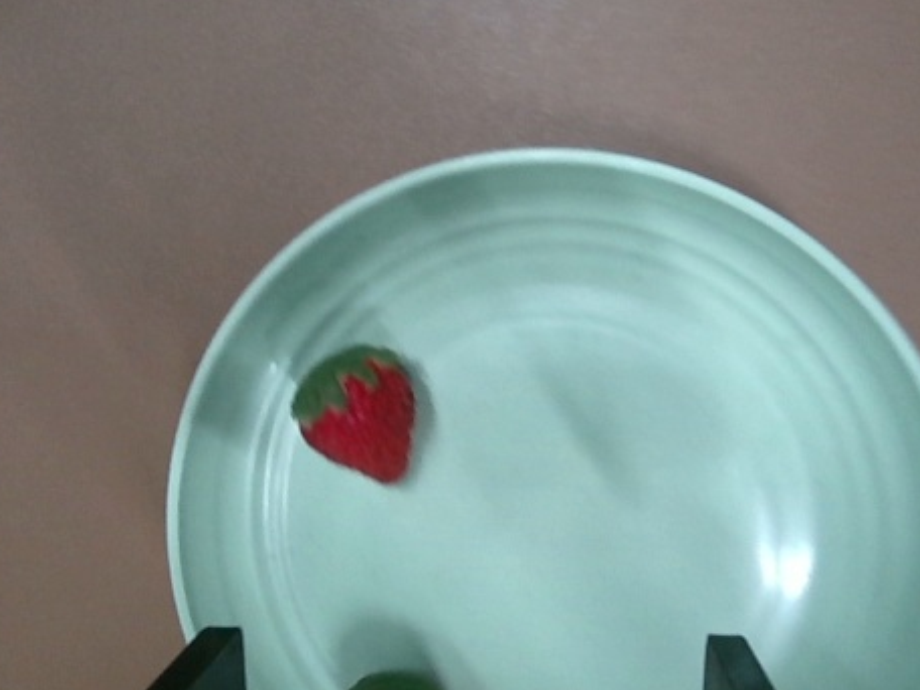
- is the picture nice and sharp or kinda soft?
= it's kinda soft and a bit grainy, without much crisp detail.
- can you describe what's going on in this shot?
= a pale green plate sits on a plain brownish surface, with a strawberry on its left side. something dark green is just peeking in at the bottom edge, and two dark gripper tips show in the lower part of the frame.
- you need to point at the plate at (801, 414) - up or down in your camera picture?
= up
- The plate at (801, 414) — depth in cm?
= 19.5
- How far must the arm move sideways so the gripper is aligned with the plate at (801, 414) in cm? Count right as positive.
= +7.9
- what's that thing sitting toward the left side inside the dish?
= it looks like a red strawberry with a green leafy top, possibly a fake one.
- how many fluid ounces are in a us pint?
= there are 16 us fluid ounces in a us pint.
